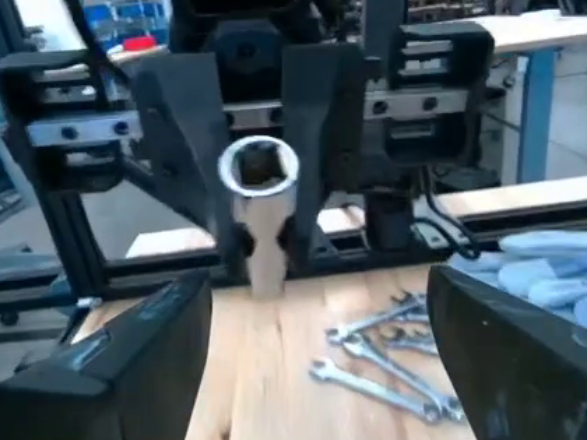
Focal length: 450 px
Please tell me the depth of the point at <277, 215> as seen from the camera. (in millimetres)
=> 105
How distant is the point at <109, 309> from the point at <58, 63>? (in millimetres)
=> 410
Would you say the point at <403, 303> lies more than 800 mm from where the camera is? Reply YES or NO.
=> NO
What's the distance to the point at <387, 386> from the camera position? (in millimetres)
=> 363
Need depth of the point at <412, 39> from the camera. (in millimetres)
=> 169
